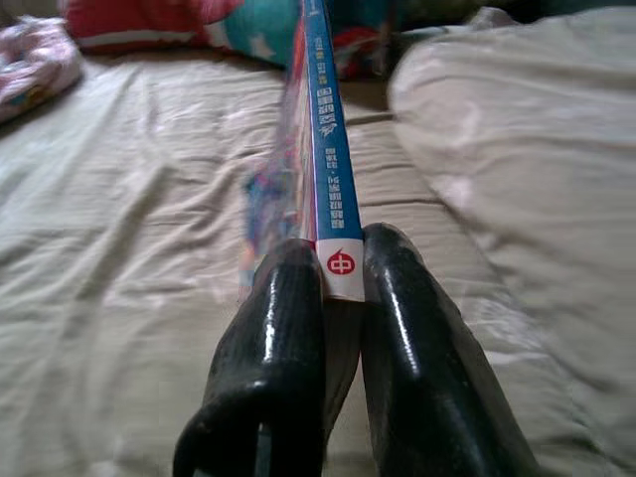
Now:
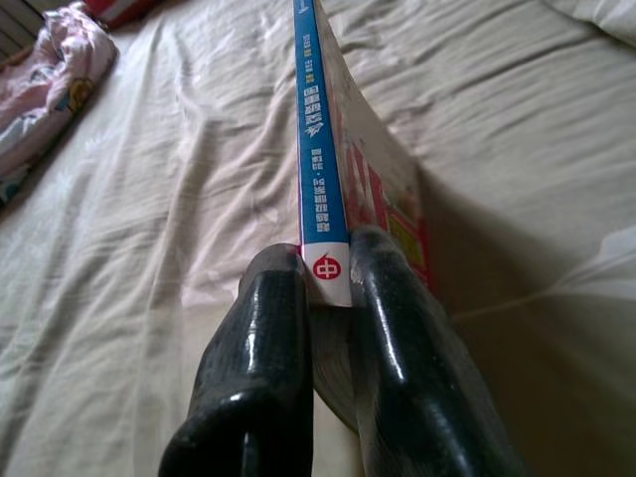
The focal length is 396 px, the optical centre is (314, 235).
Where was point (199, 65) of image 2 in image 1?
[165, 118]
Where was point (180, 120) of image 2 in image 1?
[135, 156]
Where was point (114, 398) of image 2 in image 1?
[14, 369]
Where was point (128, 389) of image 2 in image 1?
[32, 362]
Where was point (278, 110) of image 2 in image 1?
[224, 178]
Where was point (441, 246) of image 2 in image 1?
hidden
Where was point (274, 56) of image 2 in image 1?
[232, 135]
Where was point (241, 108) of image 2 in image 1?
[194, 166]
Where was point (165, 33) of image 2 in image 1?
[139, 79]
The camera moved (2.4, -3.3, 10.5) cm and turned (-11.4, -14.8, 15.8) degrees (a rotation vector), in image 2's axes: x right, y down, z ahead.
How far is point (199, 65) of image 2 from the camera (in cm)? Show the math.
In image 1: (165, 118)
Lens distortion: small
With the camera's turn undone = (165, 118) rotated by (11.4, 14.8, -15.8) degrees = (230, 71)
Disparity in x = 230 - 199 = 31 px
Pixels from centre = 230 - 314 = -84 px
Depth = (focal length * move right - pixels from centre * move ahead) / disparity = (396 * 2.4 - (-84) * 10.5) / 31 = (950.4 - (-882)) / 31 = 1832.4 / 31 = 59.1 cm
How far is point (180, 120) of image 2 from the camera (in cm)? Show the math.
In image 1: (135, 156)
Lens distortion: small
With the camera's turn undone = (135, 156) rotated by (11.4, 14.8, -15.8) degrees = (217, 118)
Disparity in x = 217 - 180 = 37 px
Pixels from centre = 217 - 314 = -97 px
Depth = (focal length * move right - pixels from centre * move ahead) / disparity = (396 * 2.4 - (-97) * 10.5) / 37 = (950.4 - (-1018.5)) / 37 = 1968.9 / 37 = 53.2 cm
